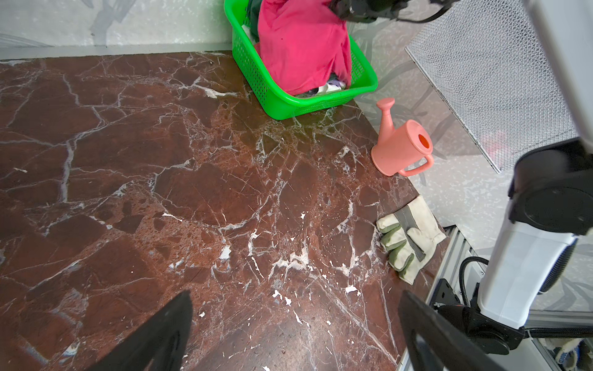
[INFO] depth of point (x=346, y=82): 51 cm
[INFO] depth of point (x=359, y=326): 37 cm
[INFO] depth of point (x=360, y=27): 64 cm
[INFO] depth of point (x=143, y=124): 33 cm
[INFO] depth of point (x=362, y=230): 47 cm
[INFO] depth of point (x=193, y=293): 28 cm
